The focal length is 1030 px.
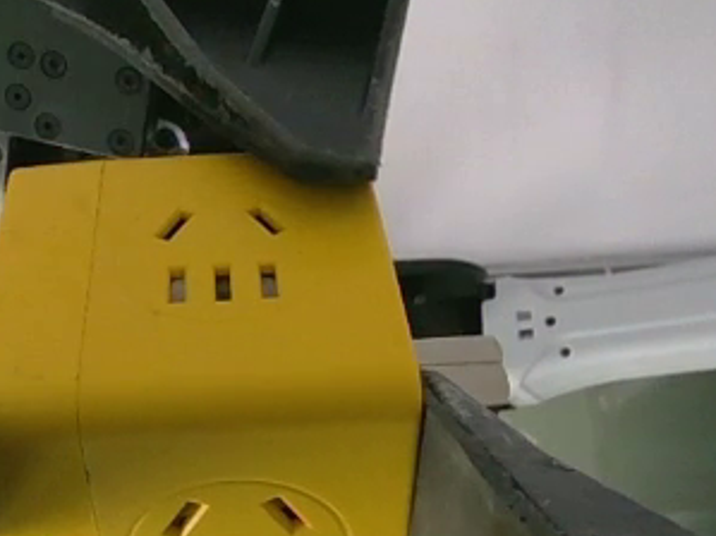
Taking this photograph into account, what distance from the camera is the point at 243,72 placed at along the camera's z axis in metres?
0.17

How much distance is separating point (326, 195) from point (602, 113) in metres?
0.72

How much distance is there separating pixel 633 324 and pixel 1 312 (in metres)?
0.47

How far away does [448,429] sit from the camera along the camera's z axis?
0.12 meters

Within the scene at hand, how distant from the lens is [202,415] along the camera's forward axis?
12.3 centimetres

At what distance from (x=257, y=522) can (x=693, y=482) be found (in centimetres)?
120.4

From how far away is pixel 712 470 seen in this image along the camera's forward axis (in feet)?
4.07

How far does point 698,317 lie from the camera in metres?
0.55

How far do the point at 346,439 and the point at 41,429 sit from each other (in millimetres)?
37

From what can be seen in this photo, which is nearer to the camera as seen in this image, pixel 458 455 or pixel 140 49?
pixel 458 455

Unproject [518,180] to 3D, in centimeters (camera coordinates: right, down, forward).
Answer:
(12.9, -7.3, 88.5)

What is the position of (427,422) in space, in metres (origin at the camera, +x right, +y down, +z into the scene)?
(0.008, 0.018, 0.123)

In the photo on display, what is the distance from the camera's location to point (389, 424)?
128 mm

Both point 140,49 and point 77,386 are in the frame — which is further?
point 140,49

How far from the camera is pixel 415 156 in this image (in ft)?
2.86

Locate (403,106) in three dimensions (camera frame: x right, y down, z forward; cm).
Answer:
(3.3, -13.0, 83.8)

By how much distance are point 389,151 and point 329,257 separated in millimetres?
733

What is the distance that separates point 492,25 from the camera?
2.592 ft

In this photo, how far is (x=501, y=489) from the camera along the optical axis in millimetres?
97

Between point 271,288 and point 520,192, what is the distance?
77.2cm
